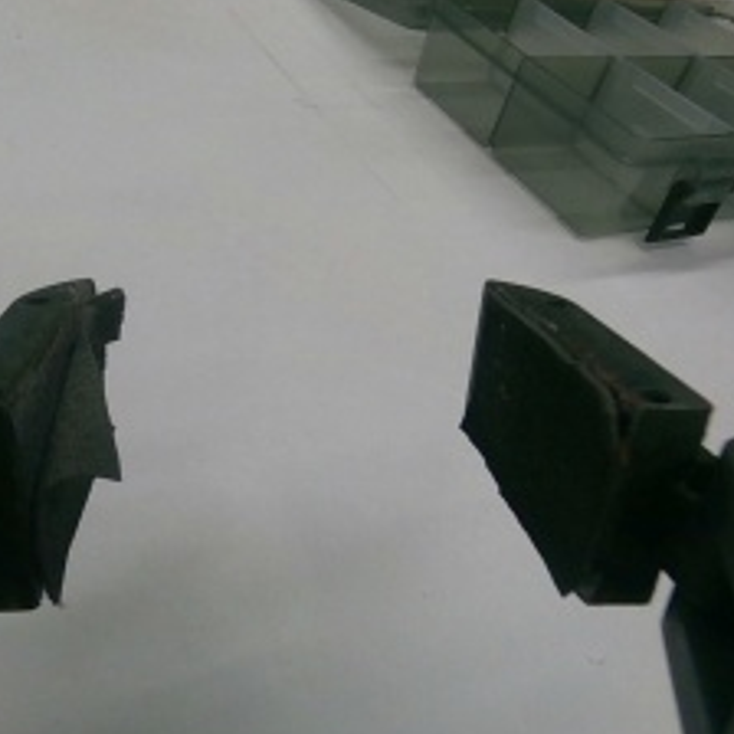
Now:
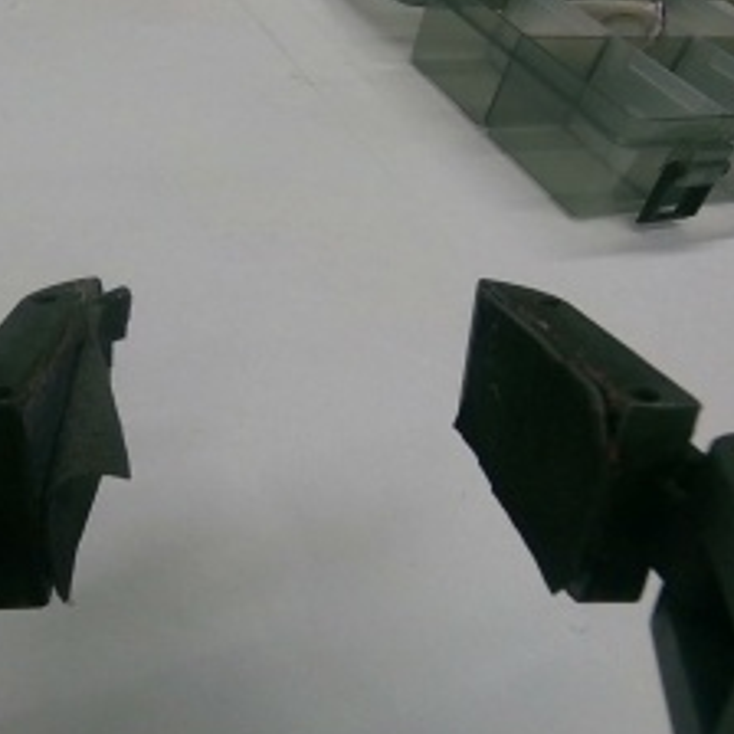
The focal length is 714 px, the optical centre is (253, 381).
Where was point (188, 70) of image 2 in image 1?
[192, 96]
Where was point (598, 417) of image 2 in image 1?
on the gripper
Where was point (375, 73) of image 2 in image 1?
[378, 96]
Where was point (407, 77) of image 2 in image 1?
[411, 99]
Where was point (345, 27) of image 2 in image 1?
[348, 52]
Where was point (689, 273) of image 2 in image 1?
[700, 292]
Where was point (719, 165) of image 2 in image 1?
[726, 183]
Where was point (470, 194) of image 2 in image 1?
[476, 216]
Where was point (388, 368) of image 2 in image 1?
[396, 393]
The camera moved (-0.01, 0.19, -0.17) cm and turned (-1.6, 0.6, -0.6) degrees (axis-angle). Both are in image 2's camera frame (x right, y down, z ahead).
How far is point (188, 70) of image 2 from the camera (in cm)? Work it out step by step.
In image 1: (192, 96)
Lens distortion: small
Corrected for the turn = (192, 96) rotated by (1.6, -0.6, 0.6) degrees = (187, 72)
Disparity in y = 72 - 70 = 2 px, too small to triangulate
Estimated depth ≈ 29.2 cm
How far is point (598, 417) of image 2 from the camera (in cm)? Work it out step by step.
In image 1: it moves with the camera, so can't triangulate
Estimated depth ≈ 8.1 cm
